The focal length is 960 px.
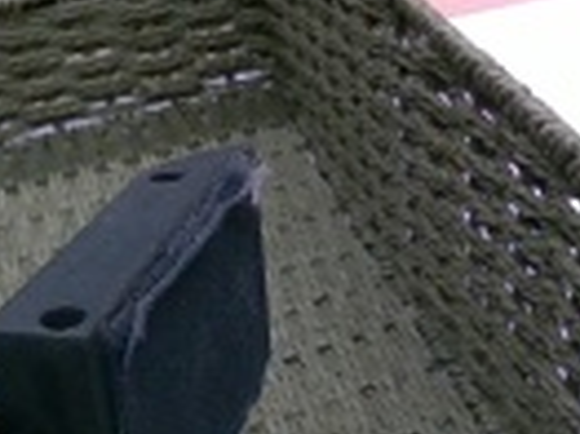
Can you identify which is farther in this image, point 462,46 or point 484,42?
point 484,42

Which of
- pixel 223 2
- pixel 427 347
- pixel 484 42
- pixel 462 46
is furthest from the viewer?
pixel 484 42

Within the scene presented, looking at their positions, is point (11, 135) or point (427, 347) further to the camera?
point (11, 135)

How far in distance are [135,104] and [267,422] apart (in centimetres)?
21.0

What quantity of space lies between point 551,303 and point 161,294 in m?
0.147

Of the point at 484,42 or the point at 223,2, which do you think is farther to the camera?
the point at 484,42

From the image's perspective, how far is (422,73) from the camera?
0.260 metres

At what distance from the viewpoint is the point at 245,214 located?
0.103 m

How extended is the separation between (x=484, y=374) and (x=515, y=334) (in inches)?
1.35

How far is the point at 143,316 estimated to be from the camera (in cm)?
8.2

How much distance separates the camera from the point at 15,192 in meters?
0.432

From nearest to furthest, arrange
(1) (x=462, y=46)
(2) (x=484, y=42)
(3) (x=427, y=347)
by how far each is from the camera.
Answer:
(1) (x=462, y=46)
(3) (x=427, y=347)
(2) (x=484, y=42)

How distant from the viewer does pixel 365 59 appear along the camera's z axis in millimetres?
310

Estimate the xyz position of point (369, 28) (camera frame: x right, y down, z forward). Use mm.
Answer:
(25, -58, 299)

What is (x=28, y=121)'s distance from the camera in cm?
45.6

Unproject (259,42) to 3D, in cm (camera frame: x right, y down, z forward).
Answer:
(-1.2, -8.1, 46.2)

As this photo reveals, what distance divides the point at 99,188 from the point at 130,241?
1.116ft

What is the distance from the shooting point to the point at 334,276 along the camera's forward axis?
35.1cm

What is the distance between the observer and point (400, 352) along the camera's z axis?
0.312 m

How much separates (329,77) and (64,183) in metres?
0.131

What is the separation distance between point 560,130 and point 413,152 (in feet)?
0.309

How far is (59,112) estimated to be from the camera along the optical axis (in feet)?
1.500

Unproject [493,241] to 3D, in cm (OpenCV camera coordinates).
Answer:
(5.1, 0.6, 24.0)
